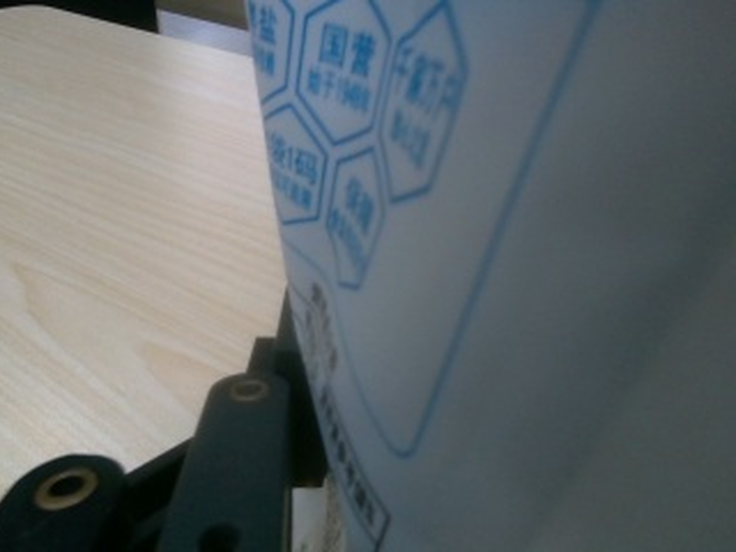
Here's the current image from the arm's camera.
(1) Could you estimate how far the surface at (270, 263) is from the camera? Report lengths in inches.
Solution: I'd estimate 9.7 inches.
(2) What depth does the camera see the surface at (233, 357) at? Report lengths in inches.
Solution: About 7.7 inches from the camera.
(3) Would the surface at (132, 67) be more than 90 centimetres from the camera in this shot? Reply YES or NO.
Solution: NO
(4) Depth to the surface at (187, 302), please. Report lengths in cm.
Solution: The depth is 21.7 centimetres.
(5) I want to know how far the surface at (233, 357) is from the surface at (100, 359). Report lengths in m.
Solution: It comes to 0.051 metres.
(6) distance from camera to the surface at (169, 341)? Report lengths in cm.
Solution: About 19.9 centimetres from the camera.
